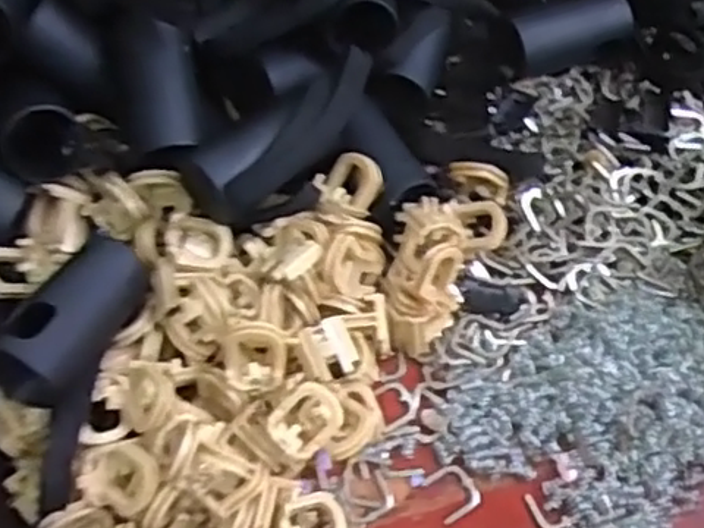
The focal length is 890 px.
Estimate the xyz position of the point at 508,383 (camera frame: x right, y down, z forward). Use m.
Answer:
(0.061, 0.047, 0.352)

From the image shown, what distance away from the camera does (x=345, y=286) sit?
0.35m

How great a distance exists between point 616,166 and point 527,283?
0.07m

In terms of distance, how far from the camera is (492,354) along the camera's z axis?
1.183ft

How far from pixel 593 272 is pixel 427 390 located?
85 millimetres

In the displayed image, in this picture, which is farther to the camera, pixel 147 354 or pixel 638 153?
pixel 638 153

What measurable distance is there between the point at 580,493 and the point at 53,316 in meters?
0.20

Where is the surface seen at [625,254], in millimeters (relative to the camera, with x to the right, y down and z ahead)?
(114, -4, 370)

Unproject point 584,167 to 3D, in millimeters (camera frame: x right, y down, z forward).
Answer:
(102, -42, 385)

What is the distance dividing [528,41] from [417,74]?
0.166ft

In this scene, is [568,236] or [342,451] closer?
[342,451]

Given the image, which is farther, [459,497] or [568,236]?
[568,236]

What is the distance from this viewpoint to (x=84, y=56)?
369 millimetres

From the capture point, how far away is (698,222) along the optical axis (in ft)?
1.24

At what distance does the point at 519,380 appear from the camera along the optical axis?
1.153 ft

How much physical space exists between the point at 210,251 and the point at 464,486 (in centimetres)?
13.4

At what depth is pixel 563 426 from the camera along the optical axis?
0.34 m

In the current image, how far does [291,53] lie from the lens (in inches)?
15.02

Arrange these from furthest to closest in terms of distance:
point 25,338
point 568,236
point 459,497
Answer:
point 568,236
point 459,497
point 25,338

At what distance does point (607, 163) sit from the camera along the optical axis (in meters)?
0.38

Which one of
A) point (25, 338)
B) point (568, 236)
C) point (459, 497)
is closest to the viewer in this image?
point (25, 338)

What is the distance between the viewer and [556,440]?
34.2cm

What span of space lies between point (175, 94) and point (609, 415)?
210mm
